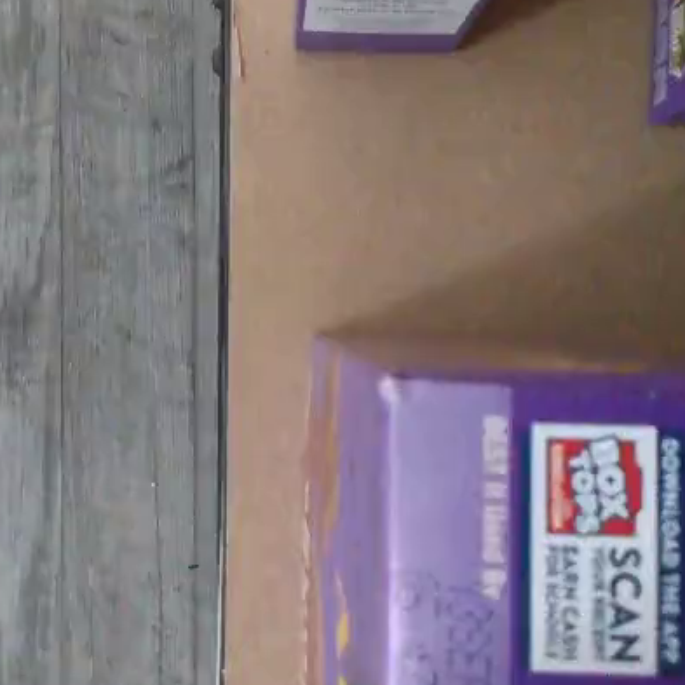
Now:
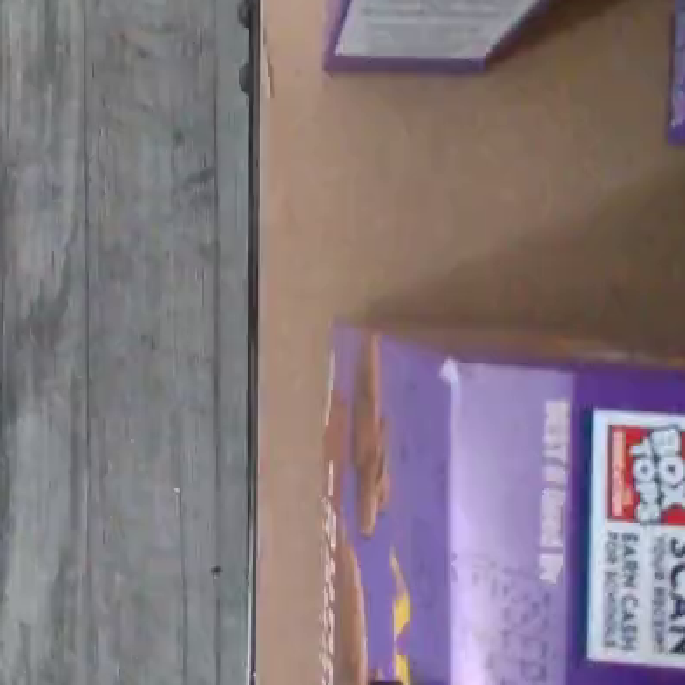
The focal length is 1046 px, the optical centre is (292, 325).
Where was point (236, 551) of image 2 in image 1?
[213, 548]
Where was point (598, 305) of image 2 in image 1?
[578, 291]
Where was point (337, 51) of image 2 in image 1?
[304, 26]
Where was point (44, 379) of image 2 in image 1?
[18, 371]
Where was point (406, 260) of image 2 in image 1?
[381, 244]
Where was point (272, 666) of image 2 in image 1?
[243, 663]
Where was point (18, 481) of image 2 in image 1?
out of view
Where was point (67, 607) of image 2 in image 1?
[40, 605]
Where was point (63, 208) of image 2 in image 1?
[38, 197]
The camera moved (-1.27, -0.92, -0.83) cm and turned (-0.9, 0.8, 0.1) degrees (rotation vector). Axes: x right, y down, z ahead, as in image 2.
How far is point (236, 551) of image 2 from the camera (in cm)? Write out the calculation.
Match in image 1: (213, 548)
Lens distortion: small
Without the rotation = (213, 548) rotated by (0.9, -0.8, -0.1) degrees = (199, 531)
Disparity in x = 199 - 236 = -37 px
Pixels from centre = 199 - 292 = -93 px
Depth = (focal length * move right - pixels from centre * move ahead) / disparity = (1046 * (-1.27) - (-93) * (-0.83)) / (-37) = (-1328.42 - 77.19) / (-37) = -1405.61 / (-37) = 38.0 cm
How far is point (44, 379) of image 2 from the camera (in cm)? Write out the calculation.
Match in image 1: (18, 371)
Lens distortion: small
Without the rotation = (18, 371) rotated by (0.9, -0.8, -0.1) degrees = (3, 355)
Disparity in x = 3 - 44 = -41 px
Pixels from centre = 3 - 292 = -289 px
Depth = (focal length * move right - pixels from centre * move ahead) / disparity = (1046 * (-1.27) - (-289) * (-0.83)) / (-41) = (-1328.42 - 239.87) / (-41) = -1568.29 / (-41) = 38.3 cm
